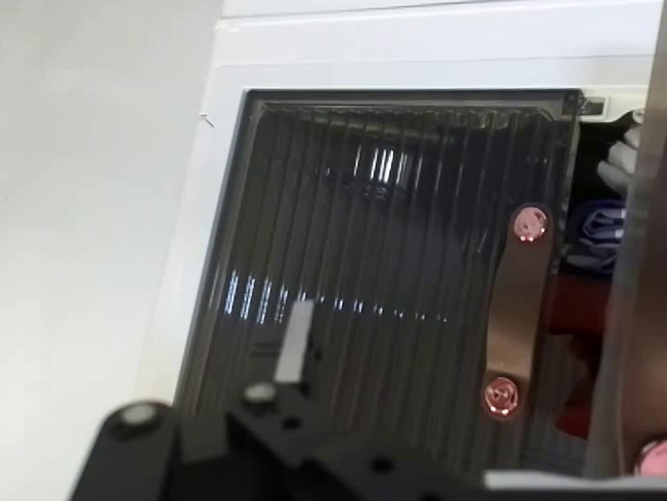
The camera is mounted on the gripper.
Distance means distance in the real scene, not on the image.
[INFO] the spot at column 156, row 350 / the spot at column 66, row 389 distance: 51.5 centimeters
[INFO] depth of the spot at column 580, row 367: 36.5 centimeters
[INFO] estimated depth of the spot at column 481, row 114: 31.4 centimeters
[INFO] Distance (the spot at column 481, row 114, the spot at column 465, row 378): 12.3 centimeters
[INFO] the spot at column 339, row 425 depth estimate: 32.7 centimeters
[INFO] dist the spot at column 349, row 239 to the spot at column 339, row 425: 9.1 centimeters
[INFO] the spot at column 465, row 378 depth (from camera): 29.8 centimeters
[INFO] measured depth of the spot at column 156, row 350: 38.9 centimeters
